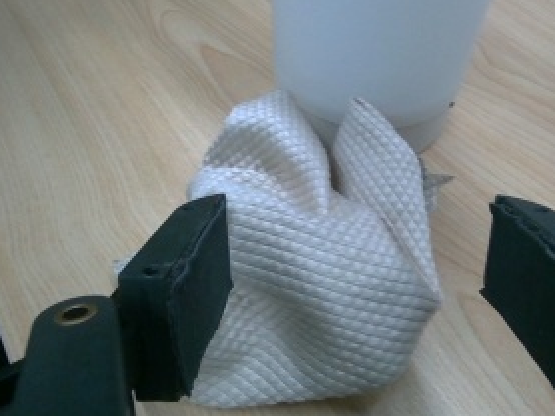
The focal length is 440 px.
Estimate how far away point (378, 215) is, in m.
0.14
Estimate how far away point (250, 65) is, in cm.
22.8
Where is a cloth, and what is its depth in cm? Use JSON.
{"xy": [334, 299], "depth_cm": 12.0}
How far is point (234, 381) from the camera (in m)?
0.13
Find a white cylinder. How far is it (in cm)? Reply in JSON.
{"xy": [378, 15], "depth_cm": 13.4}
